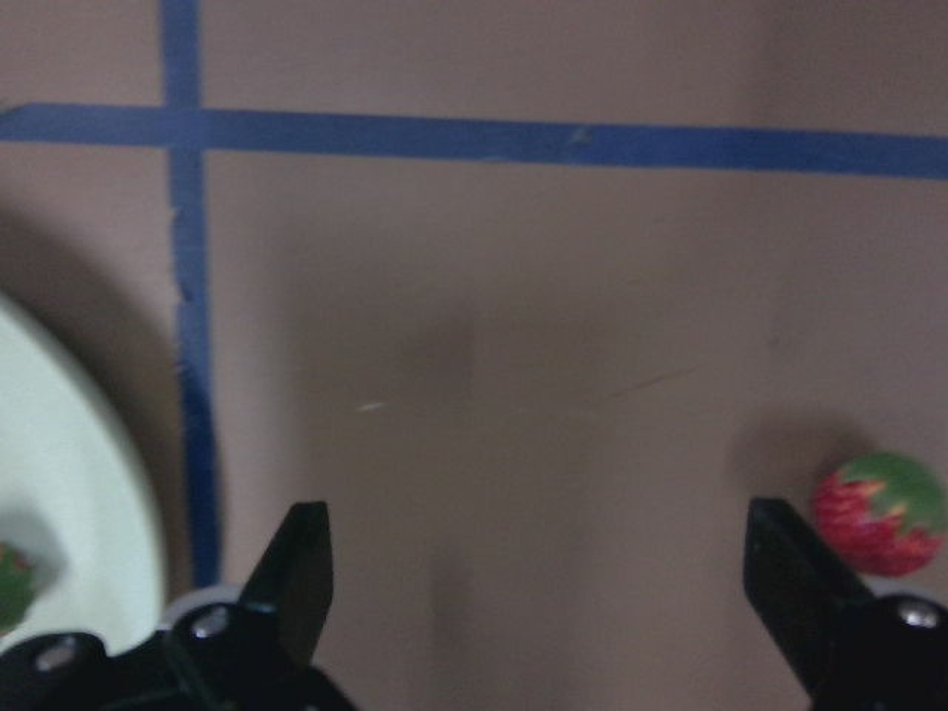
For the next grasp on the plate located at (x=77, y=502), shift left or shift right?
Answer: left
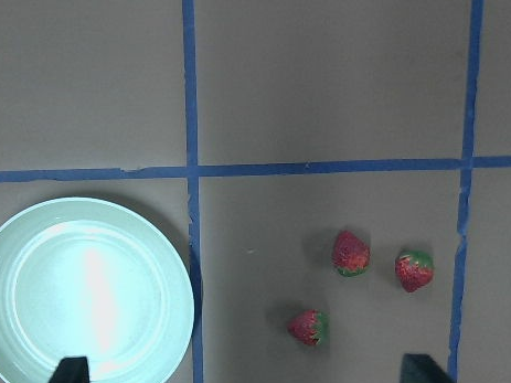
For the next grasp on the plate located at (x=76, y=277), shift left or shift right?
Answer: left
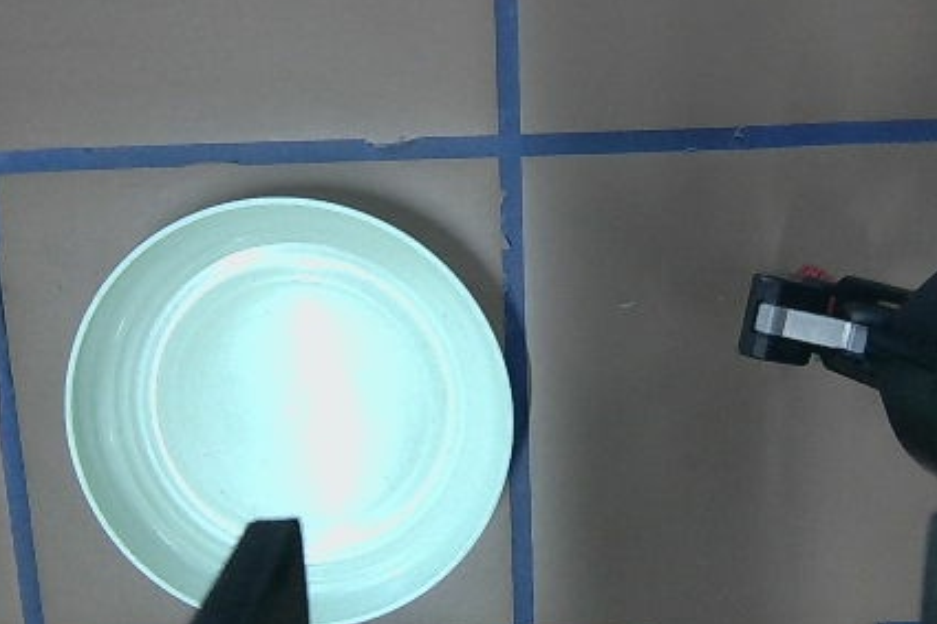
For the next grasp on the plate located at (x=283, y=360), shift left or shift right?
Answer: left
